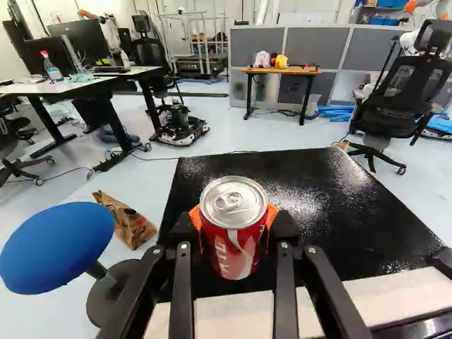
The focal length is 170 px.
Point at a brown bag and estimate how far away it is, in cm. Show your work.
Pixel: (134, 229)
Opposite edges: (94, 192), (146, 241)
Size in pixels = √((146 - 94)² + (241 - 192)²) = 71 px
Actual size ≈ 44.1 cm
Depth = focal length · actual size / size in pixels = 170 · 44.1 / 71 = 105.6 cm
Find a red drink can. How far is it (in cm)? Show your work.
Pixel: (233, 204)
Opposite edges: (202, 227), (264, 227)
Size in pixels = 264 - 202 = 62 px
Actual size ≈ 5.3 cm
Depth = focal length · actual size / size in pixels = 170 · 5.3 / 62 = 14.5 cm
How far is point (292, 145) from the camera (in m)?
2.11
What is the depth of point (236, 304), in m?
0.21
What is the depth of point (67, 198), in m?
1.46
